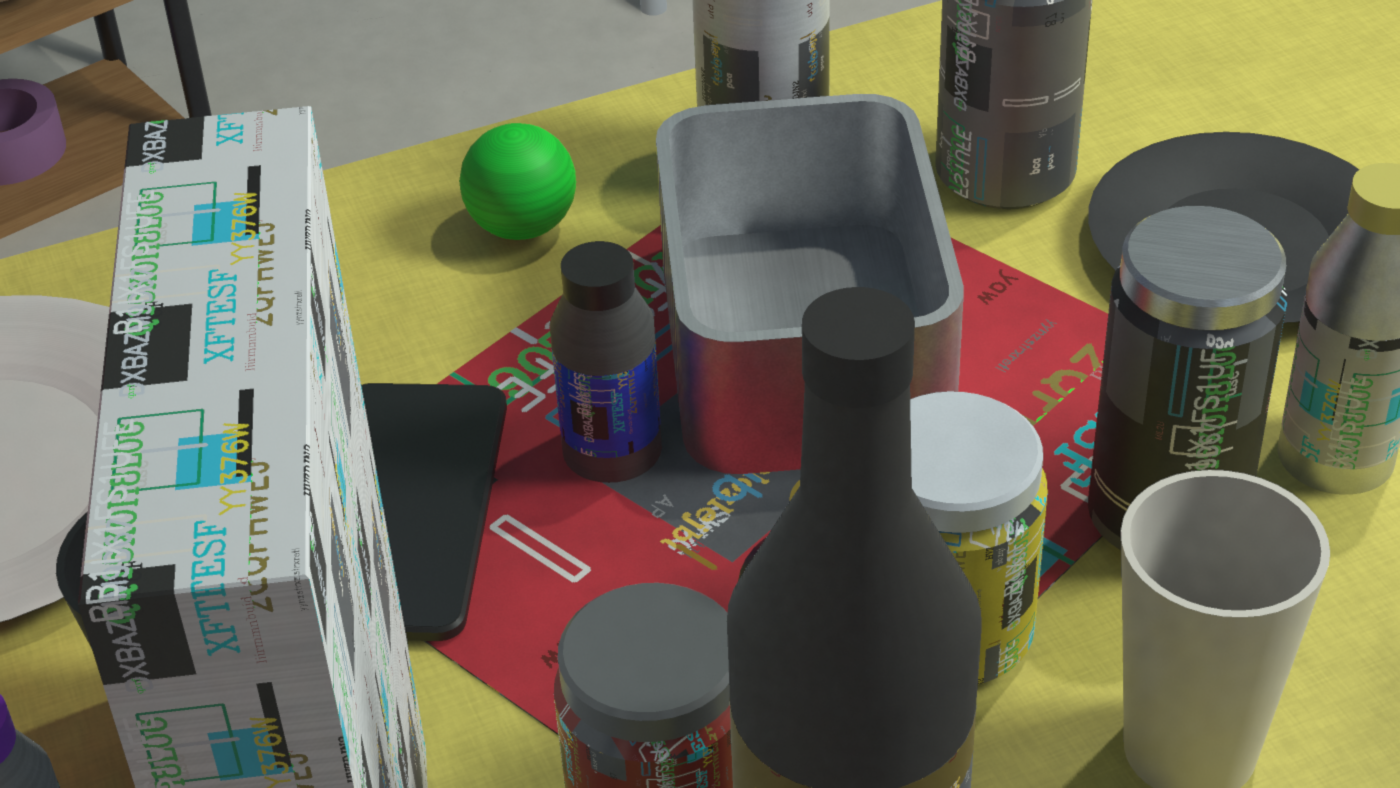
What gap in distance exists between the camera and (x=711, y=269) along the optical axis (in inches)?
43.31

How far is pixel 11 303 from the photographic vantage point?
108.1 centimetres

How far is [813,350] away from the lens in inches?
23.77

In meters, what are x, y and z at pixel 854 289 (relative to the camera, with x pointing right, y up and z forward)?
(0.042, 0.028, 0.619)

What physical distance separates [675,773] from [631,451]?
23.9 cm

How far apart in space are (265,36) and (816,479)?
1878mm

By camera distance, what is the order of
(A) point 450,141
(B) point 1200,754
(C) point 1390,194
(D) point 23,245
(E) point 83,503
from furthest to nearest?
(D) point 23,245 > (A) point 450,141 > (E) point 83,503 > (C) point 1390,194 > (B) point 1200,754

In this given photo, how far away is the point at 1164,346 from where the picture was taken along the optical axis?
2.849ft

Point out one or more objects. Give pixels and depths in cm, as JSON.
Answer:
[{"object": "box", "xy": [240, 480], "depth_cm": 56.9}, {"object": "jar", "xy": [1185, 355], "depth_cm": 86.7}]

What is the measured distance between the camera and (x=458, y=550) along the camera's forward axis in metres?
0.959

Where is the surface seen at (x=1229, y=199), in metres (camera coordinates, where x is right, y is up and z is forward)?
(0.260, 0.096, 1.127)

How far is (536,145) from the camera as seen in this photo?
1.096m

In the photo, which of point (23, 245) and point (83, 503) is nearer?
point (83, 503)

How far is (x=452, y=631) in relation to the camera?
0.929 m

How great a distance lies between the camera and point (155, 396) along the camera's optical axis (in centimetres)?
59.4

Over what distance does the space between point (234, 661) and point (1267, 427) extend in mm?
582

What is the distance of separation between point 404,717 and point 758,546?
0.139 m

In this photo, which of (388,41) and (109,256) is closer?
(109,256)
